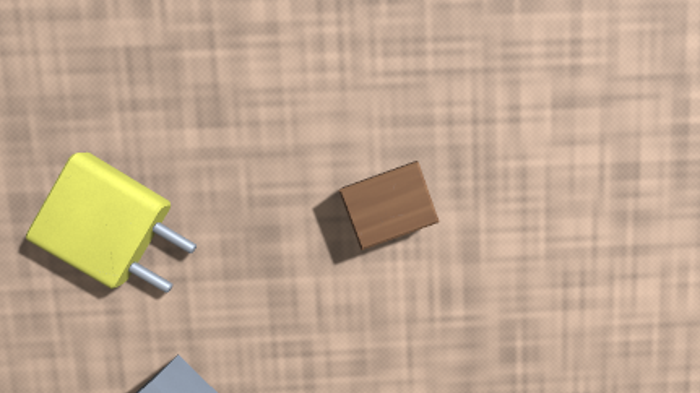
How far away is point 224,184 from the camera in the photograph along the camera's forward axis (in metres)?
0.23

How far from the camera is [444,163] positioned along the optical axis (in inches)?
8.59

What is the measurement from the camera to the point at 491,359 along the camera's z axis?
224 millimetres

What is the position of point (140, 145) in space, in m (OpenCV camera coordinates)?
(-0.082, -0.020, 0.226)

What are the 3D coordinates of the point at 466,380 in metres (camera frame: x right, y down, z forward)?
(0.051, 0.080, 0.226)

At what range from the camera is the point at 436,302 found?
224 mm

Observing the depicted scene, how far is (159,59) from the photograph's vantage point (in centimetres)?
22.2

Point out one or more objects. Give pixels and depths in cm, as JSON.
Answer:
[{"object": "charger", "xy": [103, 223], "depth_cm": 21.5}, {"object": "block", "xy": [388, 205], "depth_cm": 20.6}]

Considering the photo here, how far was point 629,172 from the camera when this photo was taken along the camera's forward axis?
213 millimetres

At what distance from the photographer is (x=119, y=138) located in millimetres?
226

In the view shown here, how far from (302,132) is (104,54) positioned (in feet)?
0.27

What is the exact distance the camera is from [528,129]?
21.4cm

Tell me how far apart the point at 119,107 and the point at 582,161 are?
0.612 feet

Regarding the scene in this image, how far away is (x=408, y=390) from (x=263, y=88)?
140 mm
